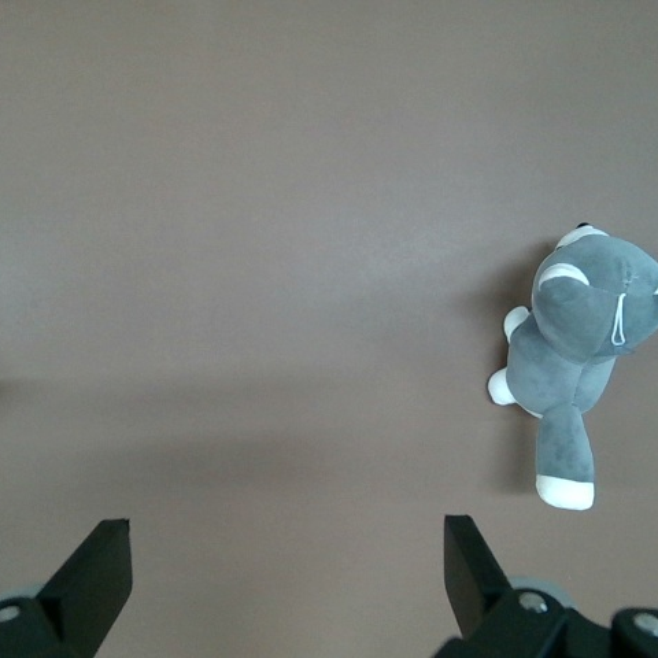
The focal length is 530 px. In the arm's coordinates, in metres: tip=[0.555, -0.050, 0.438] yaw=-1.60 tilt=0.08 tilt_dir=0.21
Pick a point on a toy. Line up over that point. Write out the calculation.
Toy: pixel (603, 295)
Going straight down, the gripper lands at: (317, 370)
Gap right in the picture ≈ 0.251 m
Gap up in the picture ≈ 0.077 m
Picture right, in the arm's axes = (cos(yaw), sin(yaw)) = (cos(-1.60), sin(-1.60)) = (-0.029, -1.000)
Picture up, in the arm's axes = (-sin(yaw), cos(yaw)) = (1.000, -0.029)
Move = gap right × picture right + gap up × picture up = 0.251 × (-0.029, -1.000) + 0.077 × (1.000, -0.029) = (0.070, -0.253) m
Goal = tip + move = (0.555, -0.050) + (0.070, -0.253) = (0.625, -0.303) m
Distance to move = √(0.070² + (-0.253)²) = 0.263 m
Already lined up (within 0.02 m)? 0.263 ≥ 0.02, so no
